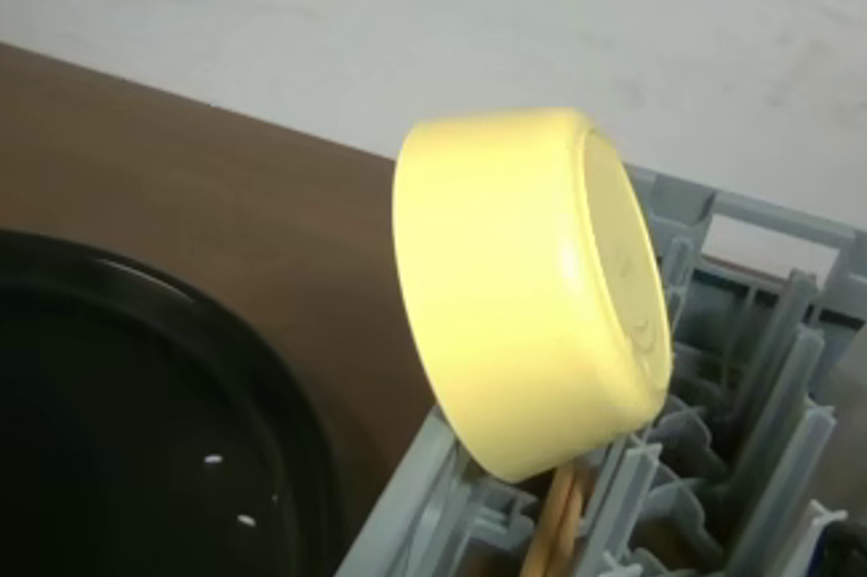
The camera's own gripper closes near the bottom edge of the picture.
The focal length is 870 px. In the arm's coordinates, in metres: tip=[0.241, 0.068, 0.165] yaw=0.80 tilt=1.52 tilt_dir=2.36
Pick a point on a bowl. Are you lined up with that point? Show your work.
Bowl: pixel (529, 300)
Where the gripper would land, going straight down: below the picture
Error right in the picture ≈ 0.043 m
Error up in the picture ≈ 0.114 m
Picture right, in the arm's axes = (cos(yaw), sin(yaw)) = (cos(0.80), sin(0.80)) = (0.697, 0.717)
Picture up, in the arm's axes = (-sin(yaw), cos(yaw)) = (-0.717, 0.697)
Move = error right * picture right + error up * picture up = 0.043 * (0.697, 0.717) + 0.114 * (-0.717, 0.697) = (-0.052, 0.110) m
Goal = tip + move = (0.241, 0.068) + (-0.052, 0.110) = (0.189, 0.178) m
Distance to move = sqrt((-0.052)^2 + 0.110^2) = 0.122 m
Lined up (within 0.02 m)? 0.122 >= 0.02, so no
